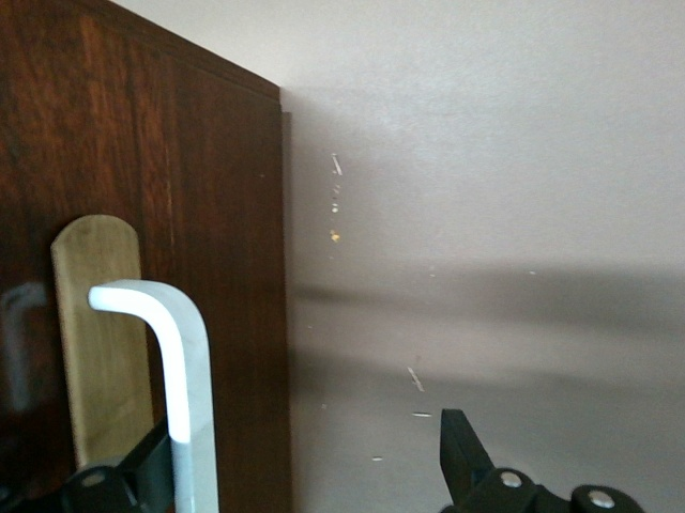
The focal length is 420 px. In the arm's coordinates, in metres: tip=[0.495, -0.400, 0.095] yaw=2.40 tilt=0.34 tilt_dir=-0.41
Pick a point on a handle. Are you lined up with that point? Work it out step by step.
Handle: at (187, 397)
Spot straight below the gripper: (383, 327)
Offset right in the image ≈ -0.022 m
Offset up in the image ≈ 0.030 m (measured in the arm's xy plane; from this camera angle, the point appears below the landing spot)
Image right, in the arm's axes = (cos(yaw), sin(yaw)) = (cos(2.40), sin(2.40)) = (-0.737, 0.675)
Image up, in the arm's axes = (-sin(yaw), cos(yaw)) = (-0.675, -0.737)
Move = offset right * image right + offset up * image up = -0.022 * (-0.737, 0.675) + 0.030 * (-0.675, -0.737) = (-0.004, -0.037) m
New position = tip + move = (0.495, -0.400) + (-0.004, -0.037) = (0.491, -0.437) m
Length of the move = sqrt((-0.004)^2 + (-0.037)^2) = 0.037 m
Lined up (within 0.02 m)? 0.037 >= 0.02, so no
